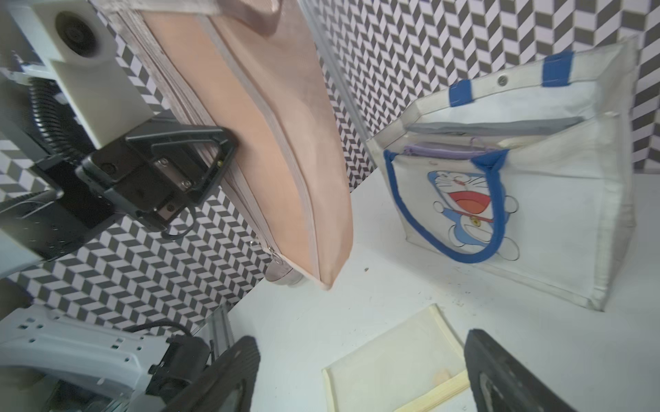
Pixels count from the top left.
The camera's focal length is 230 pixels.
The estimated depth of the spot at pixel x=320, y=243 from the camera is 8.1 inches.
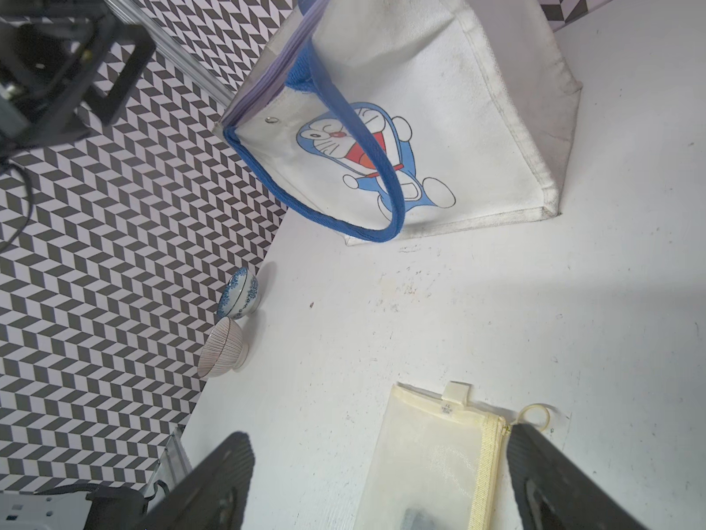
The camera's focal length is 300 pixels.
The estimated depth of the spot at pixel x=44, y=469 from the camera is 20.7 inches.
